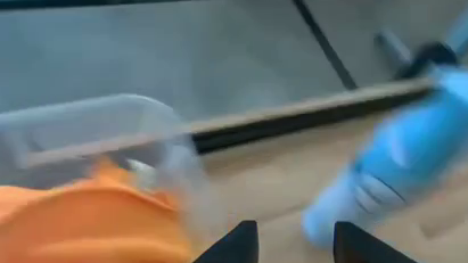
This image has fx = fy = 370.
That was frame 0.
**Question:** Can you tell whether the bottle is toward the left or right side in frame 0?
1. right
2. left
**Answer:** 1

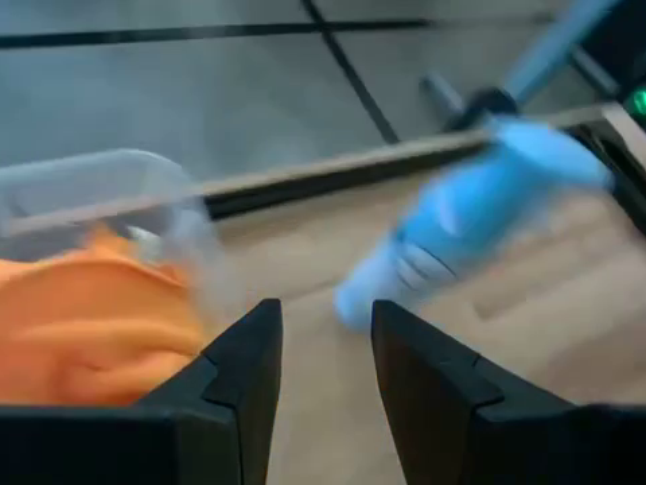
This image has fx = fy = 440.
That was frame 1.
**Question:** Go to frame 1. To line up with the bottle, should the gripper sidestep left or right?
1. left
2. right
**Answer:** 2

